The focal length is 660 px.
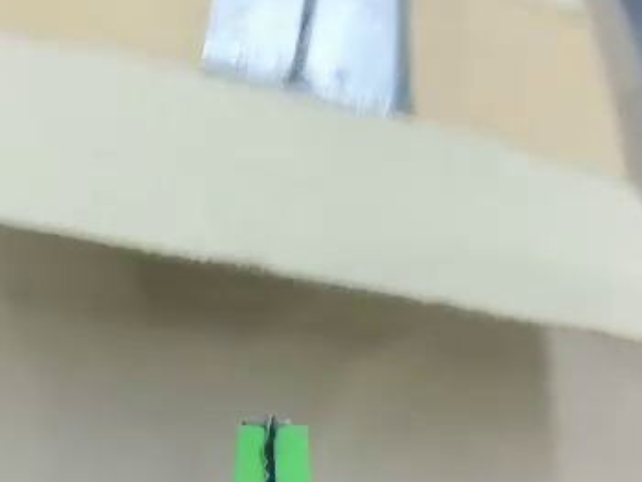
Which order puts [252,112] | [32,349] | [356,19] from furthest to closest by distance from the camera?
[356,19], [32,349], [252,112]

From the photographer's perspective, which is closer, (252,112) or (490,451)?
(252,112)

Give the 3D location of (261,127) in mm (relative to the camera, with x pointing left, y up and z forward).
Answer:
(22, 43, 248)

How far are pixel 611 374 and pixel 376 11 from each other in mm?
267

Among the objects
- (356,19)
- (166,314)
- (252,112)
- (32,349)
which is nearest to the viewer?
(252,112)

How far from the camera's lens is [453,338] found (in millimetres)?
372

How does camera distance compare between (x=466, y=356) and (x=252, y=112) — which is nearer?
(x=252, y=112)

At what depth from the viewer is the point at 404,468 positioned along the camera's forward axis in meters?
0.328

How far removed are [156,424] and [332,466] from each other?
0.293 ft

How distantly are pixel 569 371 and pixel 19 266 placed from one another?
1.058ft

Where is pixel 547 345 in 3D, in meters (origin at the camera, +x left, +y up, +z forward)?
(-0.140, -0.062, 0.391)

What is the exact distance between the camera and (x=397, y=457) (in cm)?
33.0

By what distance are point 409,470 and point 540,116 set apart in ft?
0.629

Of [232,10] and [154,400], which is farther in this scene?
[232,10]

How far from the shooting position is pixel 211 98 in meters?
0.256

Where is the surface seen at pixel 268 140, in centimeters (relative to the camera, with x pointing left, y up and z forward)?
(1.9, 3.7, 24.2)

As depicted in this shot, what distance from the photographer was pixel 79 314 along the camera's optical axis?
31.1 centimetres

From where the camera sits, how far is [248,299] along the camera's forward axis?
13.51 inches

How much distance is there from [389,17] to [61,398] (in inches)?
10.71

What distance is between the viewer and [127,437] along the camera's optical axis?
29.1 centimetres

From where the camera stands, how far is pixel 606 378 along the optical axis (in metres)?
0.395

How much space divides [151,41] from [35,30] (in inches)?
1.99

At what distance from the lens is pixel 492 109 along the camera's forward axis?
0.316m
